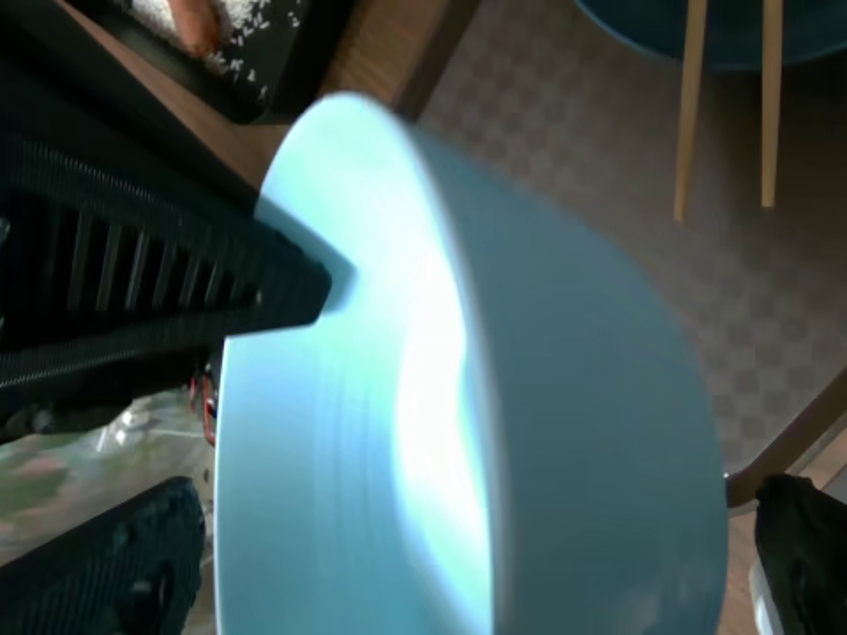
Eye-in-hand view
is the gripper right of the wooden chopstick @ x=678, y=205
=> nope
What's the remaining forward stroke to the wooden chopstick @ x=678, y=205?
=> 6.2 inches
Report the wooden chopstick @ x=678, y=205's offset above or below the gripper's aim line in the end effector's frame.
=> up 0.6 inches
